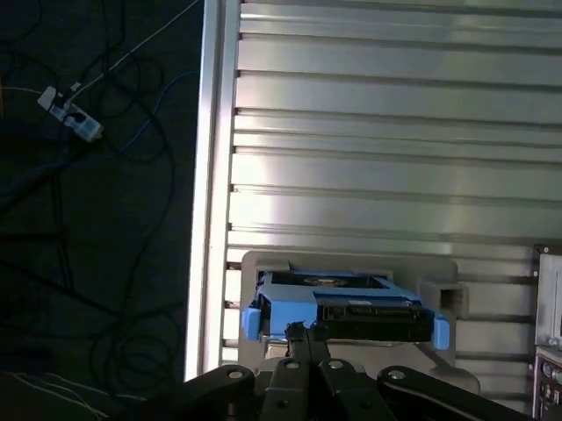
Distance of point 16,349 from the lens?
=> 116.2 cm
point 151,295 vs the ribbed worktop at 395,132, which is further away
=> Point 151,295
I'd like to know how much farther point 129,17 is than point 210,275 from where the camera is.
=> 82.0 cm
